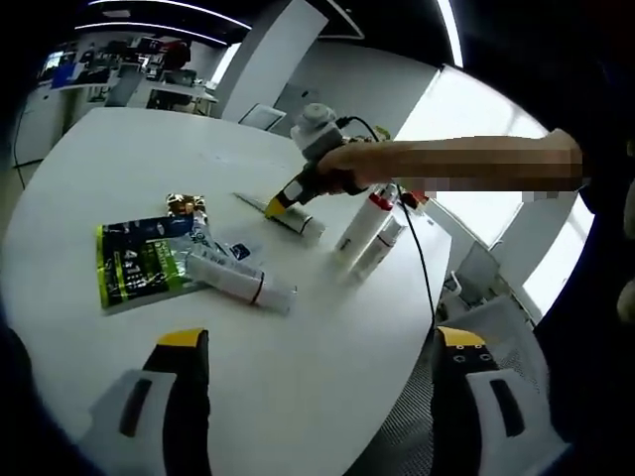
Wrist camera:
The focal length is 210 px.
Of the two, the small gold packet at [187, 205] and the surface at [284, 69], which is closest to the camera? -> the small gold packet at [187, 205]
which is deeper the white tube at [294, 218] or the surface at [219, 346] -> the white tube at [294, 218]
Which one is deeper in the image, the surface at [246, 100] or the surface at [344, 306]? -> the surface at [246, 100]
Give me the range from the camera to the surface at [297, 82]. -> approx. 3.0 m
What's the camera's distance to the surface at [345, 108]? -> approx. 2.7 m
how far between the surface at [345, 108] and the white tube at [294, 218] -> approx. 3.0 m
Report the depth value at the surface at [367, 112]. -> approx. 2.5 m
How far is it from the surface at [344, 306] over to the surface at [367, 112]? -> approx. 2.9 m
